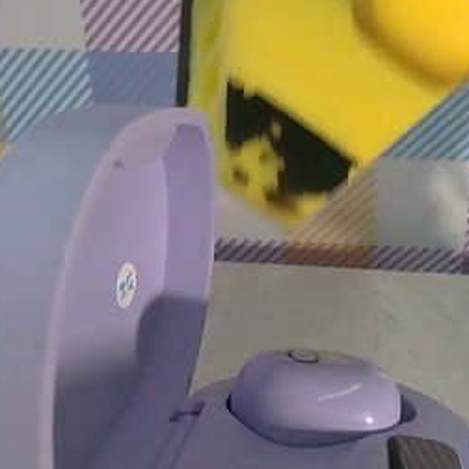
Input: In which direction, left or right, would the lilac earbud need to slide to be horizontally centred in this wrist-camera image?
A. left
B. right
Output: A. left
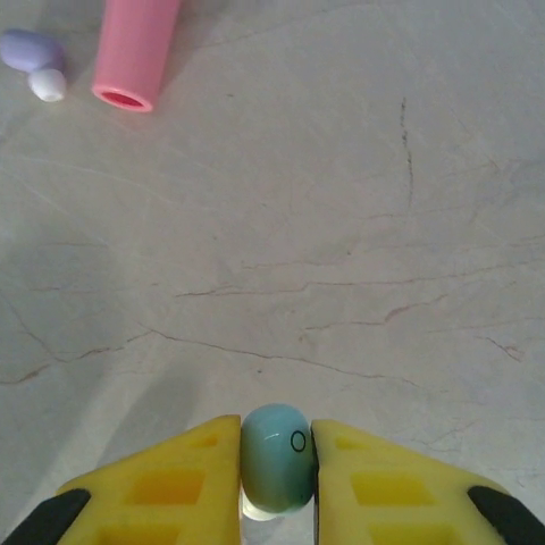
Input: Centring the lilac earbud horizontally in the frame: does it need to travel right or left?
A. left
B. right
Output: B. right
